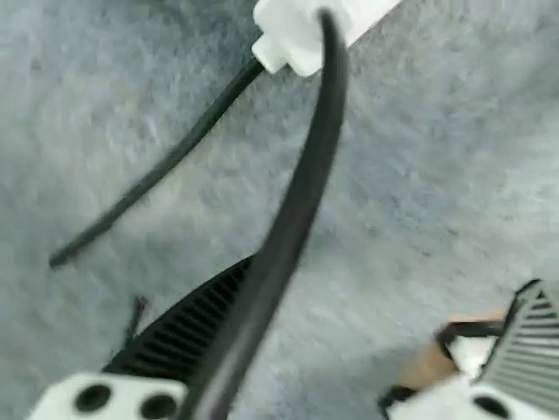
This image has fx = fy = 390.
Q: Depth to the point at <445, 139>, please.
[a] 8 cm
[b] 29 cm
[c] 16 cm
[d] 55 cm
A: c
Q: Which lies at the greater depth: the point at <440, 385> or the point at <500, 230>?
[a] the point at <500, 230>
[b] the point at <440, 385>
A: b
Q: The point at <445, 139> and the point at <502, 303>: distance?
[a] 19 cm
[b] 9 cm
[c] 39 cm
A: b
